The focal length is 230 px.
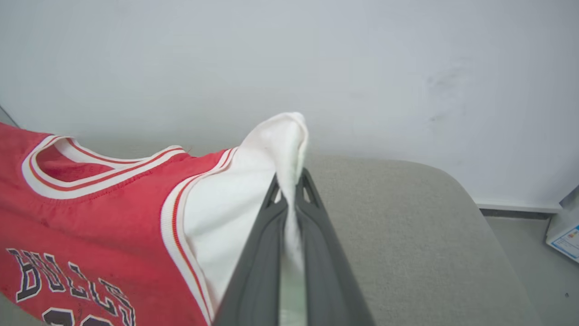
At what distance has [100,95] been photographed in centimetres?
63.4

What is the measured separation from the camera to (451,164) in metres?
0.64

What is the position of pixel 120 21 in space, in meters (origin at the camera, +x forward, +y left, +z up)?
(0.493, 0.393, 0.329)

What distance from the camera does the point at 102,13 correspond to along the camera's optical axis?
1.591 feet

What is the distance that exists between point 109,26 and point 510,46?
88.7 cm

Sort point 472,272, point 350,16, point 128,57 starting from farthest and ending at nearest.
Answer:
point 128,57 > point 350,16 > point 472,272

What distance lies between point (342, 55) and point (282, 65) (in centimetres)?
13.6

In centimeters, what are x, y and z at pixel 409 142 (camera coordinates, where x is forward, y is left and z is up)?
(60.6, -32.9, 5.7)

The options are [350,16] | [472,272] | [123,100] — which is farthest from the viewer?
[123,100]

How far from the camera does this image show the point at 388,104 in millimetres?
544

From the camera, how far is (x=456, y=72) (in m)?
0.48

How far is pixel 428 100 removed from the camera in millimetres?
526

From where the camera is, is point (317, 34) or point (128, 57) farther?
point (128, 57)

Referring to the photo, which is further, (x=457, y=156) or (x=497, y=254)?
(x=457, y=156)

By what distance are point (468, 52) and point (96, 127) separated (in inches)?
41.61

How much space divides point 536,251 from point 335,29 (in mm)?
903

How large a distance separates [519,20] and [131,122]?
994 mm

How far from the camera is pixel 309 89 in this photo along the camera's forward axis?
0.54 metres

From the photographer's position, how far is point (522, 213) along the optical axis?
731 millimetres

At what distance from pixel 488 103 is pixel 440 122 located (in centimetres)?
10.7

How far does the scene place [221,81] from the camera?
558mm

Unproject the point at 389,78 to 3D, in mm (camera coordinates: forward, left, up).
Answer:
(504, -229, 195)

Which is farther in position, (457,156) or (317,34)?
(457,156)
